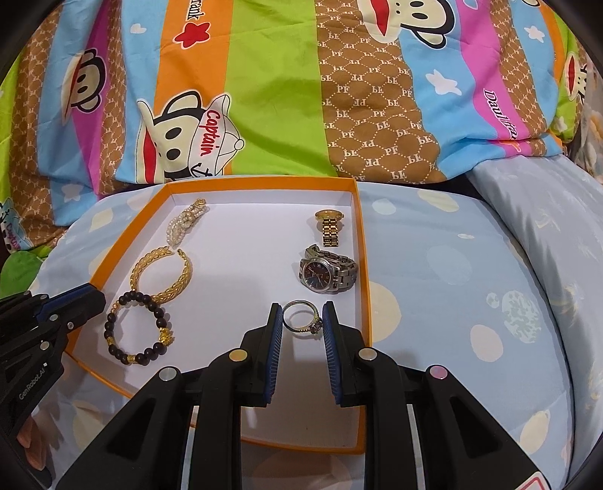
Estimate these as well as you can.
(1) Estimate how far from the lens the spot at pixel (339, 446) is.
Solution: 8.8 centimeters
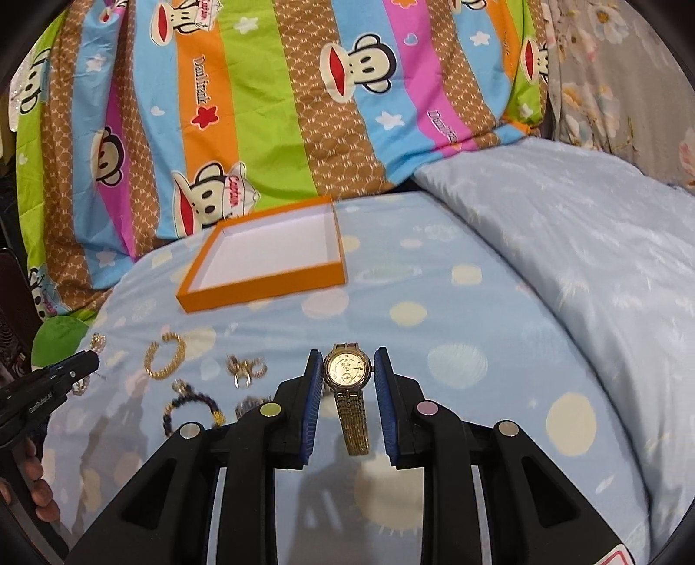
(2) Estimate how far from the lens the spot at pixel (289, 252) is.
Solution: 37.1 centimeters
